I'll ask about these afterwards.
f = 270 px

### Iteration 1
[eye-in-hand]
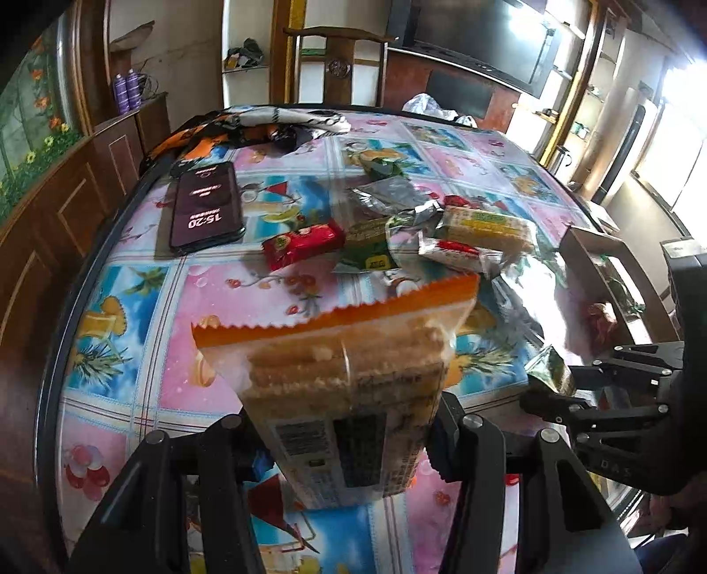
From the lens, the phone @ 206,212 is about 23 cm away.

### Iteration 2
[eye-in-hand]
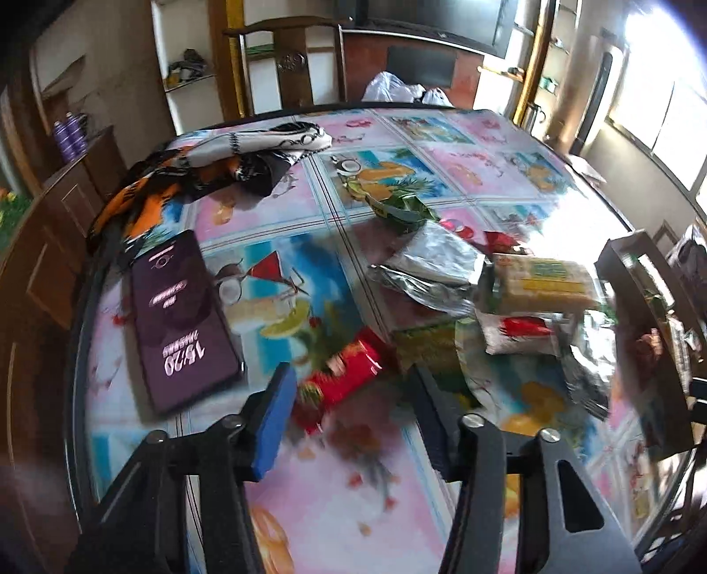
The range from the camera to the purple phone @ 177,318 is 17 cm.
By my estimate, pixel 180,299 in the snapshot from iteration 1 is 18 cm from the camera.
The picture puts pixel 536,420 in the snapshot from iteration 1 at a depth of 16 cm.
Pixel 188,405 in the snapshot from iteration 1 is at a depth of 14 cm.
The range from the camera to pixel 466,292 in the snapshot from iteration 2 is 18 cm.
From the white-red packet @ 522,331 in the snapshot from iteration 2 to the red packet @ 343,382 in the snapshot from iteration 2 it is 13 cm.
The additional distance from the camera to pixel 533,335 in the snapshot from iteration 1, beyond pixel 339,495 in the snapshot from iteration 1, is 9 cm.
